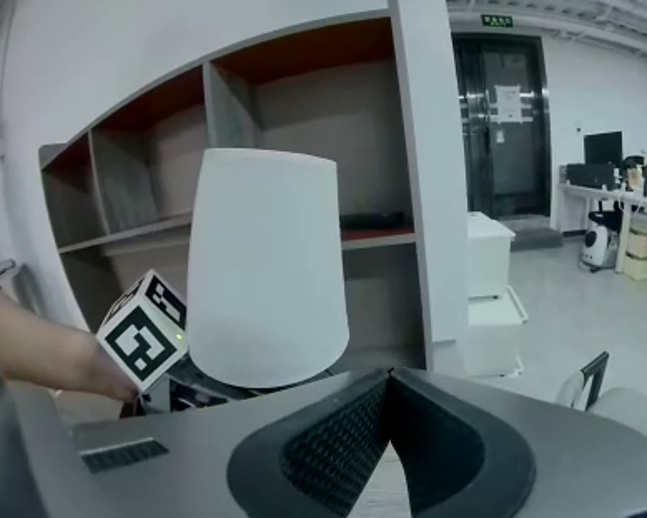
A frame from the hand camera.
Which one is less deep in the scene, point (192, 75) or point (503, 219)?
point (192, 75)
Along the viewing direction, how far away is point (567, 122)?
approximately 2.00 m
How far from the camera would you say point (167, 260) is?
approximately 0.55 m
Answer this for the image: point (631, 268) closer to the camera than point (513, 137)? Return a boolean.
true
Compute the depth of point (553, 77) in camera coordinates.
approximately 1.88 m
